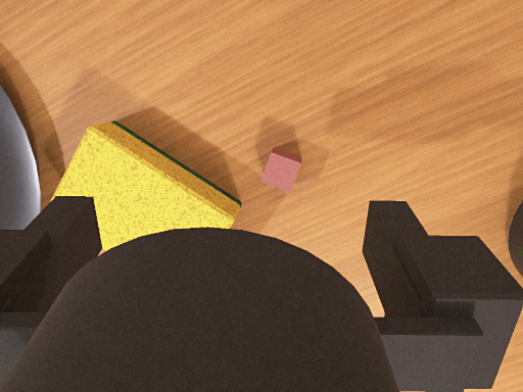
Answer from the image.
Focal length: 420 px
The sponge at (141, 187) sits 10.0 centimeters from the gripper's fingertips.
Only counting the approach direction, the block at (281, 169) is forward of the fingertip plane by 8.6 centimeters.
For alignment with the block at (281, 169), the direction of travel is right.
